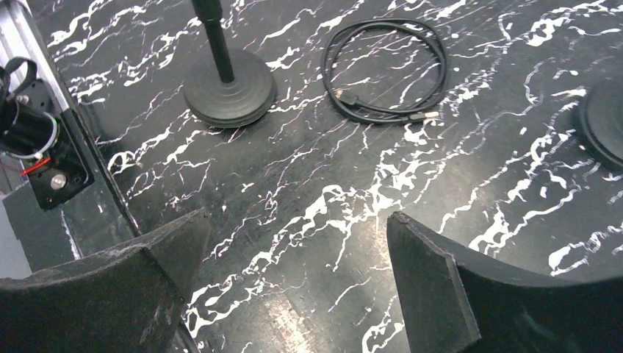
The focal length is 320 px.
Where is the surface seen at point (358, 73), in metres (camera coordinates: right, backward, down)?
(0.058, -0.392, -0.130)

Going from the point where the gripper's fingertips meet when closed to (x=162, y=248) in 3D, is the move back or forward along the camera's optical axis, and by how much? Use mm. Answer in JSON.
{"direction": "back", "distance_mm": 47}

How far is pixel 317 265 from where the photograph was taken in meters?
0.33

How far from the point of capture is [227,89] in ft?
1.25

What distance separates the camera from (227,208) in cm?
36.1

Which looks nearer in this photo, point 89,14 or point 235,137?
point 235,137

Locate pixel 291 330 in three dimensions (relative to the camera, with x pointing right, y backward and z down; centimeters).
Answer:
(-2.1, -31.4, 14.9)

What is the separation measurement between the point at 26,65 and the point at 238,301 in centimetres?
40.9

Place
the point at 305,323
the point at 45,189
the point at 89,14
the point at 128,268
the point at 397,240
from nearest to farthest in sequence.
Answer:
the point at 128,268 < the point at 397,240 < the point at 305,323 < the point at 45,189 < the point at 89,14

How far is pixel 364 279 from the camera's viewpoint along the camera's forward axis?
0.32 metres

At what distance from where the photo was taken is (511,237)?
0.31 meters

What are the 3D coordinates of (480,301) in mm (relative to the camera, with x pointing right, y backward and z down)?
(37, -69, 27)

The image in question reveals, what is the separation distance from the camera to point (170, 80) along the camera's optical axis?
427mm

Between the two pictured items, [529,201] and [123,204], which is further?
[123,204]

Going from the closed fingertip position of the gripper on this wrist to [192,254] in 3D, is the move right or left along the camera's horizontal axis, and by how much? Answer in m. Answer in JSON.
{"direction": "left", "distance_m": 0.041}

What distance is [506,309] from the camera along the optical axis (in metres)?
0.06

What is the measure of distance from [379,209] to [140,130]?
316 millimetres

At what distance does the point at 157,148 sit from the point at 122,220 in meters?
0.10

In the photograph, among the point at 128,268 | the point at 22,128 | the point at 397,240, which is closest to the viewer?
the point at 128,268

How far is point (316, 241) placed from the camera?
0.34 metres

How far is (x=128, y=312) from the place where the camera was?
3.27 inches

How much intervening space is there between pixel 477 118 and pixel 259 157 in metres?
0.25

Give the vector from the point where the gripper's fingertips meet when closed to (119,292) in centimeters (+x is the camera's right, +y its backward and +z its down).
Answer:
(-4.0, 7.0, 1.1)

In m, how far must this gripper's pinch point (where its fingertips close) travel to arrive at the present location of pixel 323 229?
0.20

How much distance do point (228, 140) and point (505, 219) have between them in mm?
317

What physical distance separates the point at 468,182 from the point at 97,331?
1.118 ft
